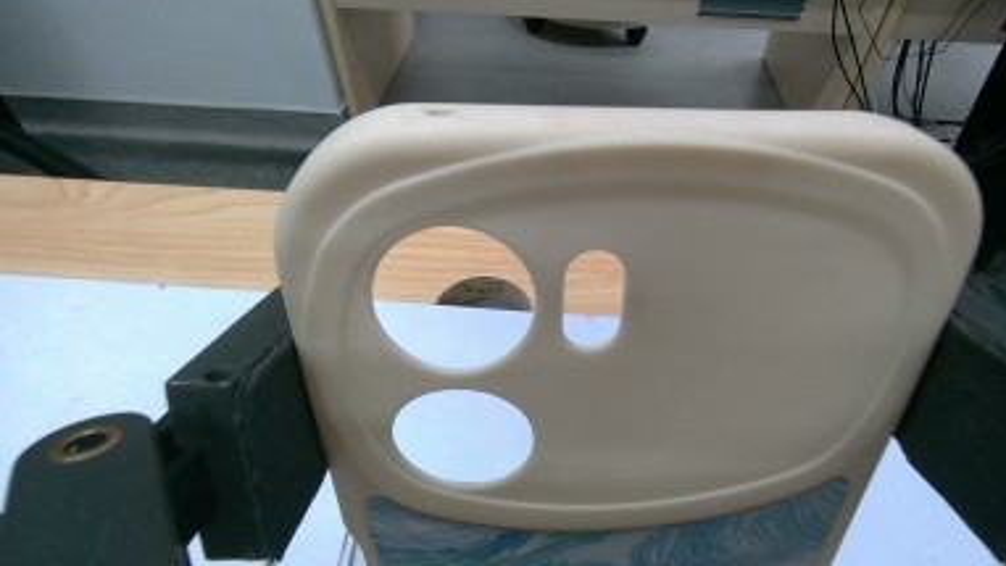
Q1. Is the cream-coloured plastic phone case's width under 10 cm? Yes or no?
A1. yes

Q2. How far away from the viewer does the cream-coloured plastic phone case sit, in centimeters?
A2. 7 cm

